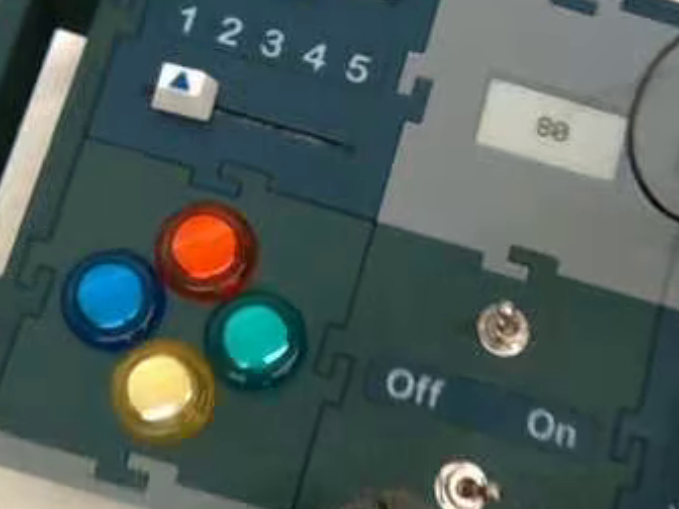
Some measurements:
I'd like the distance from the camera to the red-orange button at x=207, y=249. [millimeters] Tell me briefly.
Seen from the camera, the red-orange button at x=207, y=249 lies at a depth of 277 mm.

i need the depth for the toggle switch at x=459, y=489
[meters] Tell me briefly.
The camera is separated from the toggle switch at x=459, y=489 by 0.278 m.

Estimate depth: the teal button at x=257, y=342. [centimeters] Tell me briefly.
Relative to the camera, the teal button at x=257, y=342 sits at a depth of 27.3 cm.

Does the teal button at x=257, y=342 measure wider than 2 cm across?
yes

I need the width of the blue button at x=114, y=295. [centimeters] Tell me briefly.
A gripper closing on the blue button at x=114, y=295 needs an opening of about 3.1 cm.

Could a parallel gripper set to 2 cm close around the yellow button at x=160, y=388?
no

